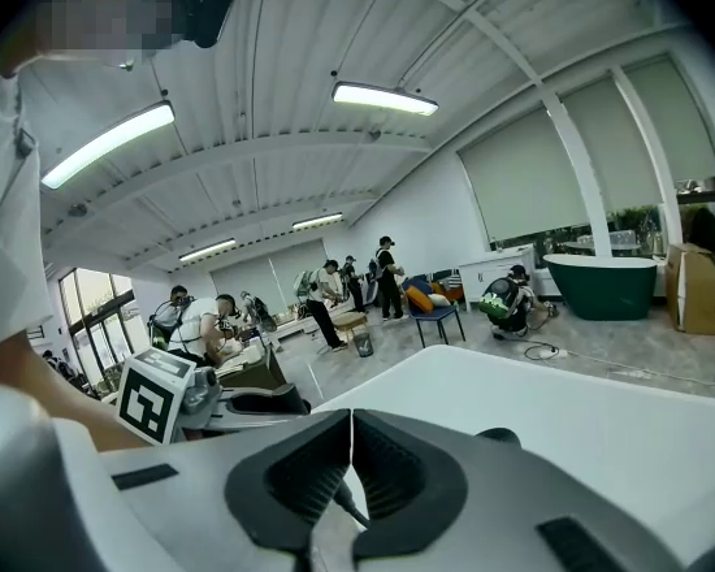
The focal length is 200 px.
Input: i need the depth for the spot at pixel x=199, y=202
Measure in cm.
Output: 227.2 cm
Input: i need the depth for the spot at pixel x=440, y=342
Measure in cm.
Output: 210.4 cm
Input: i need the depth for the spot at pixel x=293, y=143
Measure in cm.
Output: 188.9 cm
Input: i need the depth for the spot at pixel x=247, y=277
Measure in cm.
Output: 408.5 cm
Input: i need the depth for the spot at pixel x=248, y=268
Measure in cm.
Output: 409.9 cm
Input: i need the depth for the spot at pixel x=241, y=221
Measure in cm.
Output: 318.6 cm
